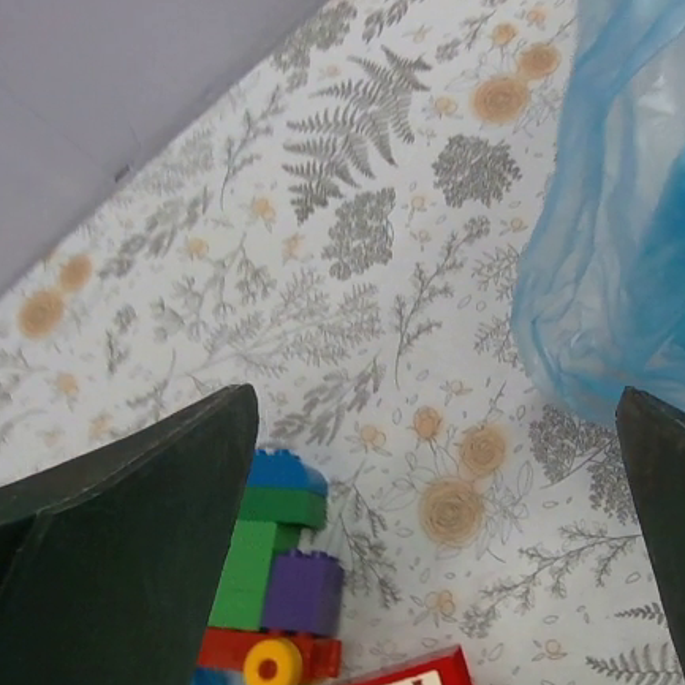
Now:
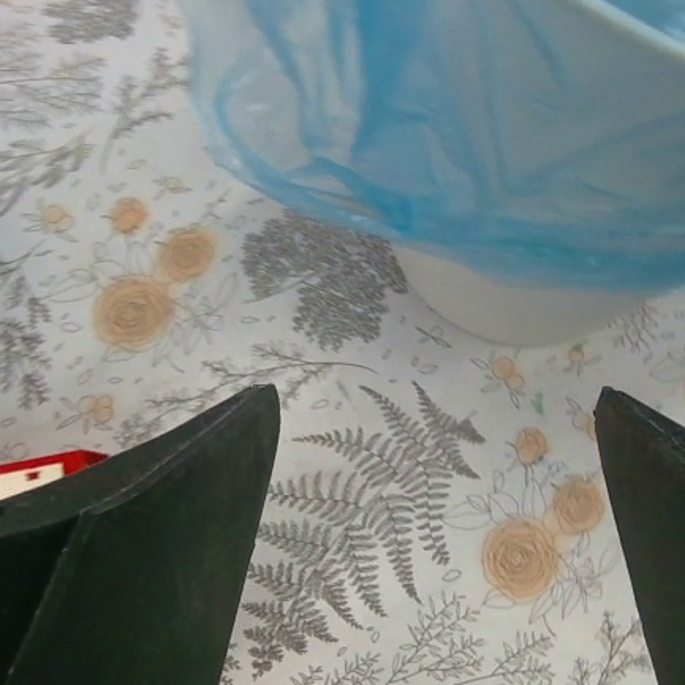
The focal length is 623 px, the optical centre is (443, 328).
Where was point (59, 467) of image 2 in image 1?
[435, 674]
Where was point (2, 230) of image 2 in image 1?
[334, 454]
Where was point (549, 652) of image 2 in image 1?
out of view
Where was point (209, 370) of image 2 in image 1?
[526, 557]
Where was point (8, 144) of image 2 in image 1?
[322, 378]
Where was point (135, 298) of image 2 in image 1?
[449, 498]
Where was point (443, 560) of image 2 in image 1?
out of view
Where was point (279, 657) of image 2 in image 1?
out of view
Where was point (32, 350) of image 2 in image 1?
[379, 556]
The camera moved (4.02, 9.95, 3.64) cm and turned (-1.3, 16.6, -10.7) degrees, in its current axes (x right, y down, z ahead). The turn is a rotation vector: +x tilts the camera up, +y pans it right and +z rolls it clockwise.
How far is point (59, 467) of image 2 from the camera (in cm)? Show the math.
In image 1: (435, 674)
Lens distortion: small
Without the rotation = (435, 674) rotated by (1.3, -16.6, 10.7) degrees = (183, 651)
Parallax in y = 651 − 467 = 184 px
Pixels from centre = 651 − 328 = 323 px
Depth = (focal length × move down − pixels from centre × move ahead) / parallax = (623 × 9.95 − 323 × 3.64) / 184 = (6198.85 − 1175.72) / 184 = 5023.13 / 184 = 27.3 cm
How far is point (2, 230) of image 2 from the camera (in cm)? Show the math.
In image 1: (334, 454)
Lens distortion: too large to triangulate
Depth by eye ≈ 32.5 cm
